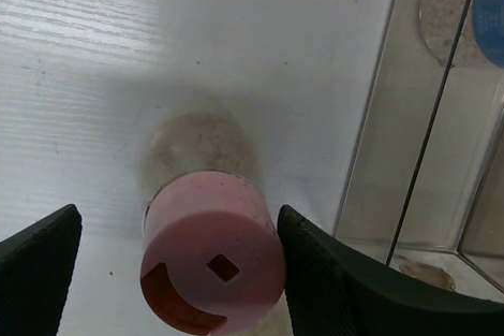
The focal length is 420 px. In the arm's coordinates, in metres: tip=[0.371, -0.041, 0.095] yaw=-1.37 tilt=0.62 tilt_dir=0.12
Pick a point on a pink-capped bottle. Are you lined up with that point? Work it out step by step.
Pink-capped bottle: pixel (212, 267)
Spot straight below the gripper: (176, 211)
Error right in the picture ≈ 0.010 m
Error up in the picture ≈ -0.009 m
Picture right, in the arm's axes = (cos(yaw), sin(yaw)) = (cos(-1.37), sin(-1.37)) = (0.199, -0.980)
Picture up, in the arm's axes = (-sin(yaw), cos(yaw)) = (0.980, 0.199)
Move = error right × picture right + error up × picture up = 0.010 × (0.199, -0.980) + (-0.009) × (0.980, 0.199) = (-0.007, -0.012) m
Goal = tip + move = (0.371, -0.041) + (-0.007, -0.012) = (0.364, -0.053) m
Distance to move = √((-0.007)² + (-0.012)²) = 0.014 m
Lined up (within 0.02 m)? 0.014 < 0.02, so yes
